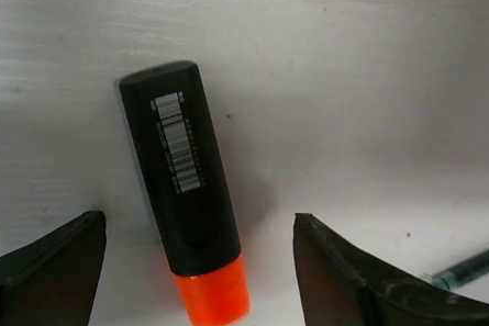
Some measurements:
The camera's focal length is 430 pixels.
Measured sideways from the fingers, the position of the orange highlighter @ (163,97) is one centimetre to the left.
